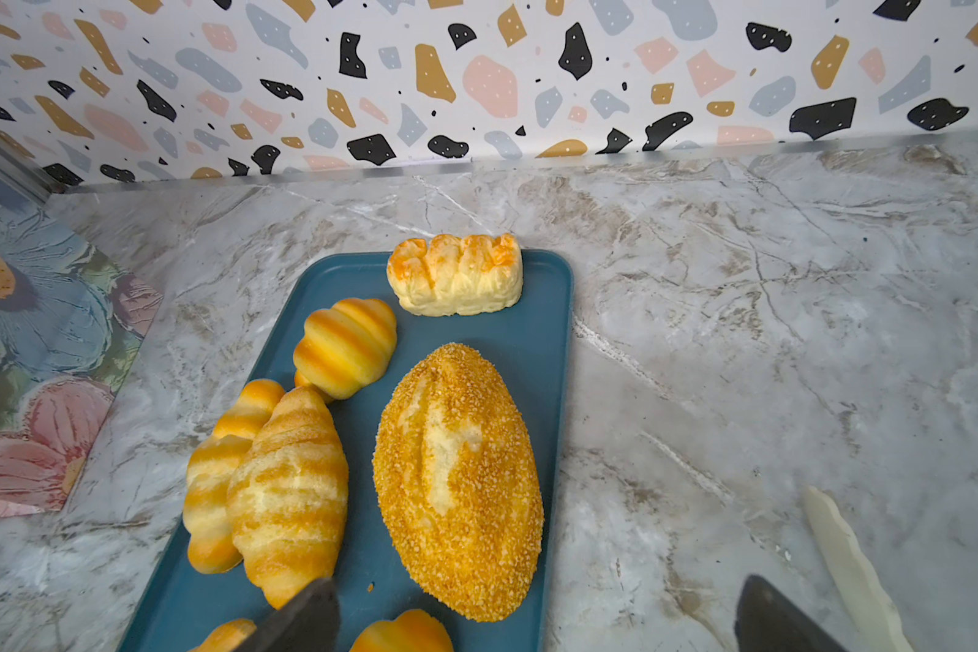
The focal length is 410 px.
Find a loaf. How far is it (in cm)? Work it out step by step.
Pixel: (457, 482)
Edge pixels: (379, 503), (536, 468)
Size in the image = √((536 − 379)² + (503 − 468)²) = 161 px
Physical size ≈ 9.3 cm
Distance = focal length × physical size ÷ size in the image = 410 × 9.3 ÷ 161 = 23.7 cm
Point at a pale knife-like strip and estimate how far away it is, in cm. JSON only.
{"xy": [863, 571], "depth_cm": 20.1}
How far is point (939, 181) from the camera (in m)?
0.351
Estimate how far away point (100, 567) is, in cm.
30.4
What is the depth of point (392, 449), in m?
0.237
